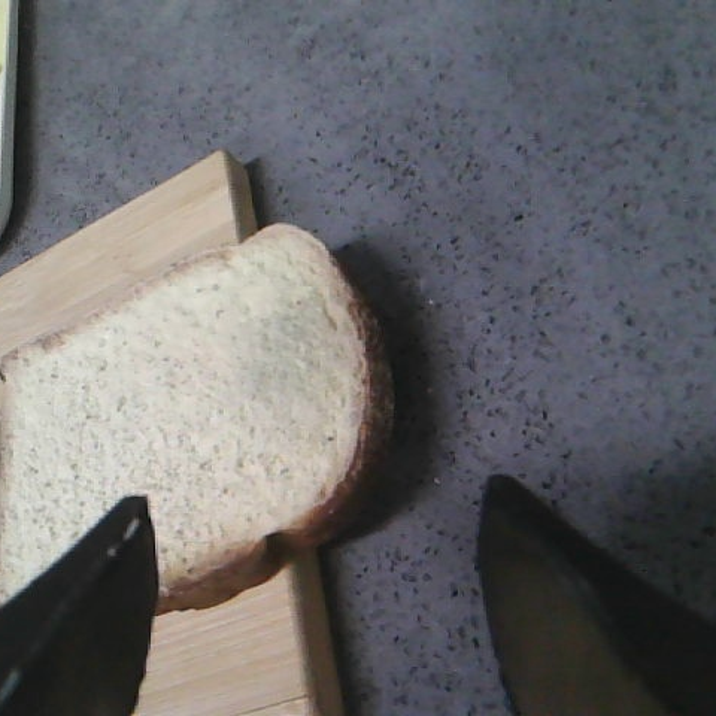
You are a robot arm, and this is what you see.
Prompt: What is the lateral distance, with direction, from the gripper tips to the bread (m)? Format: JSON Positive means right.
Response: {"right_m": -0.027}

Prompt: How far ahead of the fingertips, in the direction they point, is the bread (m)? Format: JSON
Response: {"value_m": 0.094}

